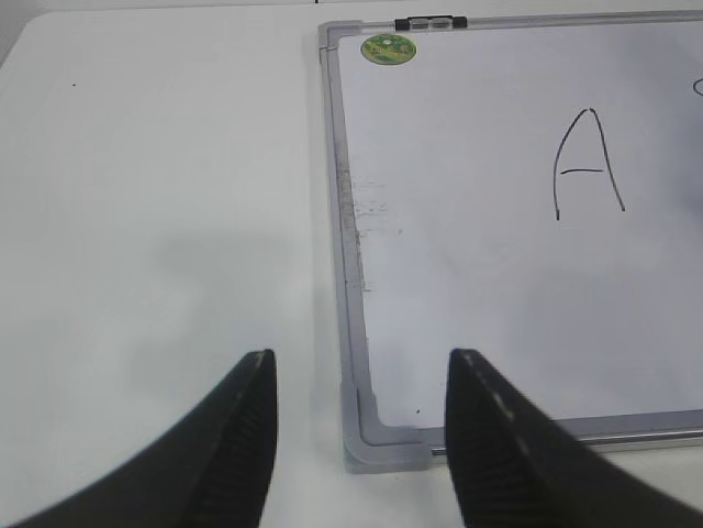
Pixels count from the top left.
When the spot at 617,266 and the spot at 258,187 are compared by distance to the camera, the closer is the spot at 617,266.
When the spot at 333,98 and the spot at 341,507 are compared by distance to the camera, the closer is the spot at 341,507.
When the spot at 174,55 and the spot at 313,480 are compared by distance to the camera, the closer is the spot at 313,480.
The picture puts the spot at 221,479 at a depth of eight centimetres.
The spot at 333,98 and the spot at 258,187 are twelve centimetres apart.
